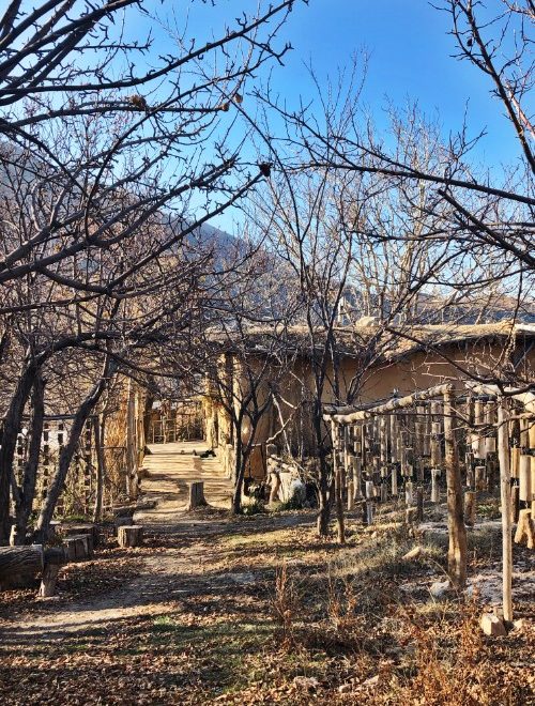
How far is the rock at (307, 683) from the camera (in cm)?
460.2
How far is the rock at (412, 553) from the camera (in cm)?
727.0
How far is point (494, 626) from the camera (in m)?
5.086
